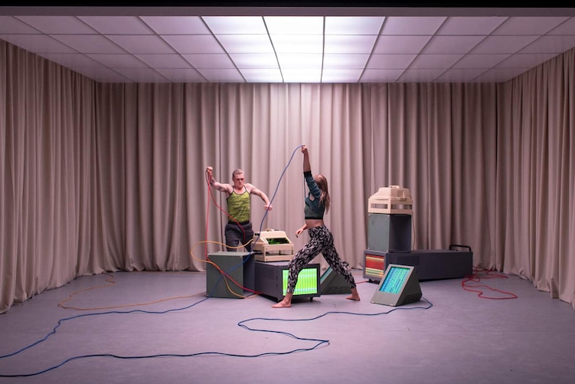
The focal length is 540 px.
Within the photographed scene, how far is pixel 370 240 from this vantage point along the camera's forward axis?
22.6ft

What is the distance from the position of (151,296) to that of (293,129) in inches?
131

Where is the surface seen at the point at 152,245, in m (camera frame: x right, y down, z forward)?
(-1.99, 0.79, 7.95)

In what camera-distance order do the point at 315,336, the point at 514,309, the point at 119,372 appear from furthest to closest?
the point at 514,309 > the point at 315,336 > the point at 119,372

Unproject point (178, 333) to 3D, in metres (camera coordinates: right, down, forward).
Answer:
(-0.88, 1.14, 4.36)

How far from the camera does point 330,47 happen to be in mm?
5850

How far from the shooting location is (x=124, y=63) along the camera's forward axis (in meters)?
6.54

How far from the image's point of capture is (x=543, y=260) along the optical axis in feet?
20.9

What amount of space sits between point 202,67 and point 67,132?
195 cm

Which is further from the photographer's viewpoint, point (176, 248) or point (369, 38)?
point (176, 248)

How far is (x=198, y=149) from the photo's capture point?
26.1 ft

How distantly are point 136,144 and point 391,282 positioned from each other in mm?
4399

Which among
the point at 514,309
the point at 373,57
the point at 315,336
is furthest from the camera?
the point at 373,57

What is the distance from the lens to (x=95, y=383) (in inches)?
126

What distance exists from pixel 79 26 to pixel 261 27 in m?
1.69

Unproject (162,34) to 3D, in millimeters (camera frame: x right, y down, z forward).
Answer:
(-1228, -1553, 5285)

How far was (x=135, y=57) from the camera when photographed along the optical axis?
6280 mm

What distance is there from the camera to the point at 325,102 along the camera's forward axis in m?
7.95

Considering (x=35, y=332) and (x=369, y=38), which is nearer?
(x=35, y=332)

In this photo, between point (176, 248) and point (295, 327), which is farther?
point (176, 248)

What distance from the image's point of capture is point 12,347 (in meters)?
3.97

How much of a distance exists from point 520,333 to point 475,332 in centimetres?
35

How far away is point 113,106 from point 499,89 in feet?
18.6
